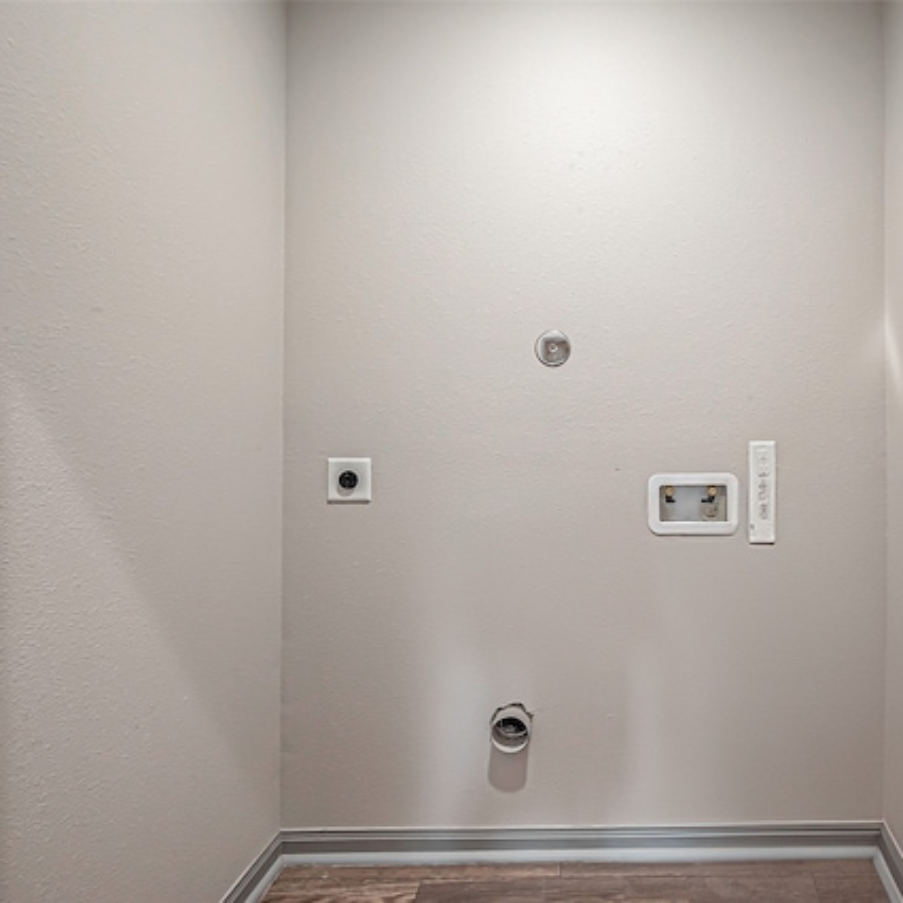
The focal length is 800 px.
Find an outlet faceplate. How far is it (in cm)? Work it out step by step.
Pixel: (694, 503)
Endpoints: (649, 503), (738, 503)
Size in pixels = 738 - 649 = 89 px
Actual size ~ 23.1 cm
Depth = focal length * actual size / size in pixels = 800 * 23.1 / 89 = 207.6 cm
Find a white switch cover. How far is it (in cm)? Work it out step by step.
Pixel: (762, 492)
Endpoints: (762, 543), (764, 441)
Size in pixels = sqrt((764 - 762)**2 + (543 - 441)**2) = 102 px
Actual size ~ 26.3 cm
Depth = focal length * actual size / size in pixels = 800 * 26.3 / 102 = 206.3 cm
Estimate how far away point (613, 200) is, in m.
2.076
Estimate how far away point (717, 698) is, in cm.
209.4
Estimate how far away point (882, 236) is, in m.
2.087
